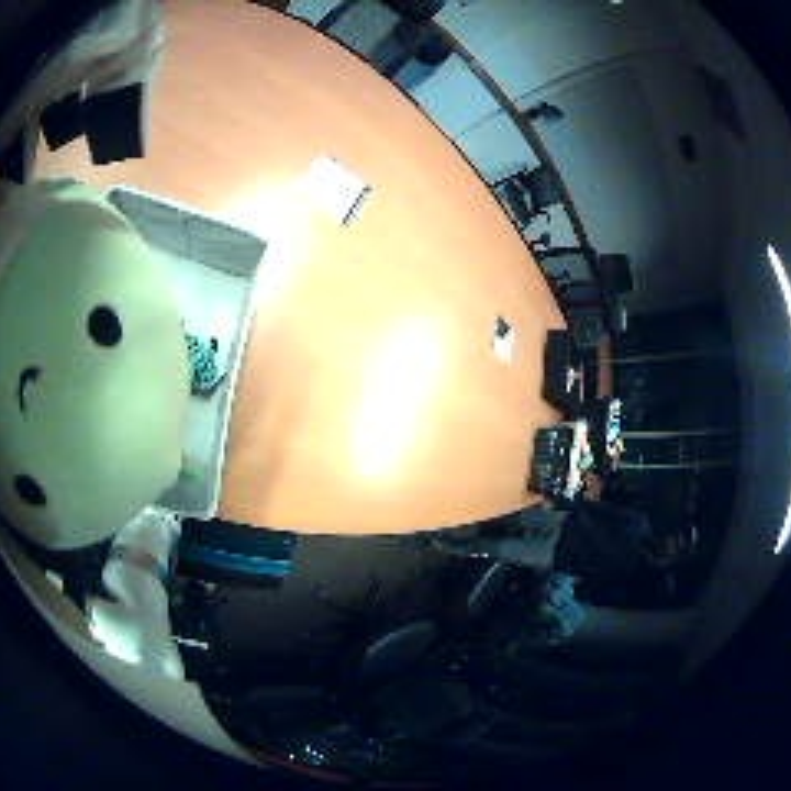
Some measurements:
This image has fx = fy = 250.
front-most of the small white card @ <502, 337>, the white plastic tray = The white plastic tray.
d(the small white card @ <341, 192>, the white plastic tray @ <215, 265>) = 341 millimetres.
